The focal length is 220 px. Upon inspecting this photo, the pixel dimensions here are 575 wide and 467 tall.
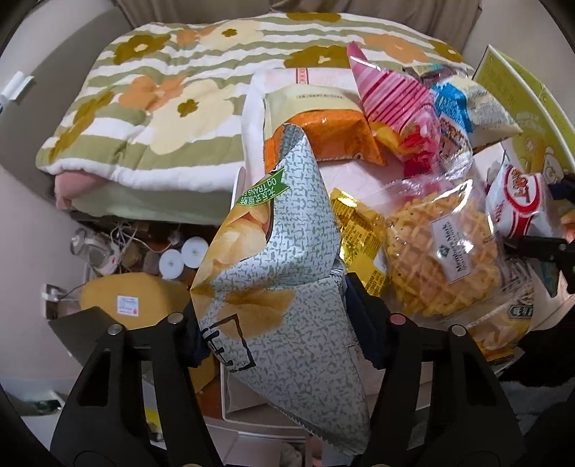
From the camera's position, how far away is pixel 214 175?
434 mm

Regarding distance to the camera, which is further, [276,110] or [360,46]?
[360,46]

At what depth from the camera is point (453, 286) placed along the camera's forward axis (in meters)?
0.104

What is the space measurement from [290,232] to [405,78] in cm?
16.4

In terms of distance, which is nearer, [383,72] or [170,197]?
[383,72]

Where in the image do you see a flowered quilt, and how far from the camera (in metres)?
[150,97], 0.535 metres

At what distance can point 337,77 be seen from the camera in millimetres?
271

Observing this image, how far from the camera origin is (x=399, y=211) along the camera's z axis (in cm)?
14.5

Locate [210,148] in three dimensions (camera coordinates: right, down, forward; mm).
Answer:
(-171, -158, 449)

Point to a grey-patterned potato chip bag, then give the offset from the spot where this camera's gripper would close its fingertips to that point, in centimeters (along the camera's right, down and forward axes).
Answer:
[280, 287], offset (-0.3, -0.9, -4.9)

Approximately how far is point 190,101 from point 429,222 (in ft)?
2.038

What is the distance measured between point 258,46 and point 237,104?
1.312 feet

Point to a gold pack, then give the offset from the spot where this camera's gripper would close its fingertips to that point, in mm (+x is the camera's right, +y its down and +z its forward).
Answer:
(359, 230), offset (52, -27, 23)

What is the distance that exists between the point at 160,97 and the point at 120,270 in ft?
2.424

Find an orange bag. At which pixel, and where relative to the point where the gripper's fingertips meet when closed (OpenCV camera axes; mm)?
(334,133), offset (39, -108, 45)

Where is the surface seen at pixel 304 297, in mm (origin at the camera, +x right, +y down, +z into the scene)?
(6, 29, 80)

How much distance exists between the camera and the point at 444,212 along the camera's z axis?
119mm

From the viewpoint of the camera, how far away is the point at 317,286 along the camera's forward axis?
84 mm

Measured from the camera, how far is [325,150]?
192 millimetres

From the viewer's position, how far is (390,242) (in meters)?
0.135

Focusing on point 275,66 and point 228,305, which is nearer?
point 228,305
